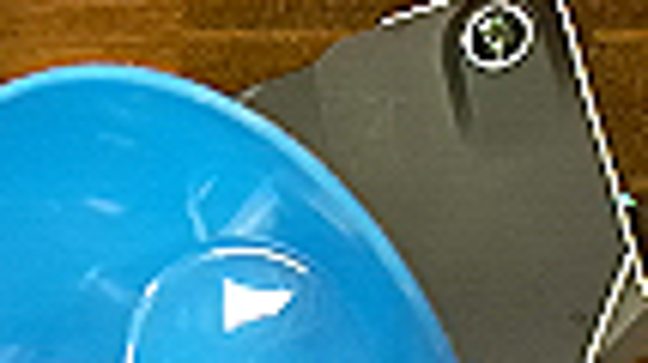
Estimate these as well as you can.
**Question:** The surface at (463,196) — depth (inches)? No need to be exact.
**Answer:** approx. 19 in

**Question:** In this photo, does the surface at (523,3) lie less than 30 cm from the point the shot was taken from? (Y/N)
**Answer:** N

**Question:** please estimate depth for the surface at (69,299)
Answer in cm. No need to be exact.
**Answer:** approx. 17 cm

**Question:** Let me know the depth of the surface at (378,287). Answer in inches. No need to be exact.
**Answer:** approx. 5 in

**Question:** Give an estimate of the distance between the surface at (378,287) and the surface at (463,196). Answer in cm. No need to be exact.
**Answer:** approx. 36 cm

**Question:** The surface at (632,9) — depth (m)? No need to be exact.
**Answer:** approx. 0.66 m

